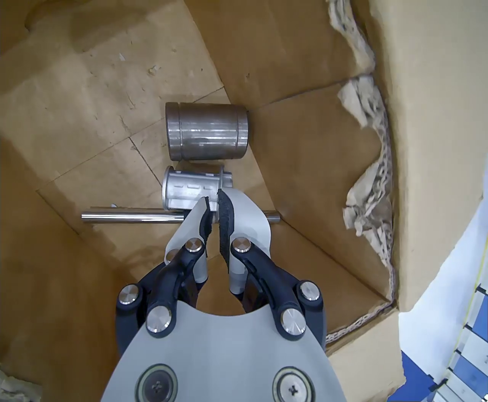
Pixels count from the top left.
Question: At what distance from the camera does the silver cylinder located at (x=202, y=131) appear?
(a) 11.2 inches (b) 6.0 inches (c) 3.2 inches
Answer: (b) 6.0 inches

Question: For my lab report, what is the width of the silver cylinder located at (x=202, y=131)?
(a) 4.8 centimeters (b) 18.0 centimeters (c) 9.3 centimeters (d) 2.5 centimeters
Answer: (a) 4.8 centimeters

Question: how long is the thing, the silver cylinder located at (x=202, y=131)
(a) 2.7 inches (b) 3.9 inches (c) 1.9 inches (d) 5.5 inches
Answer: (a) 2.7 inches

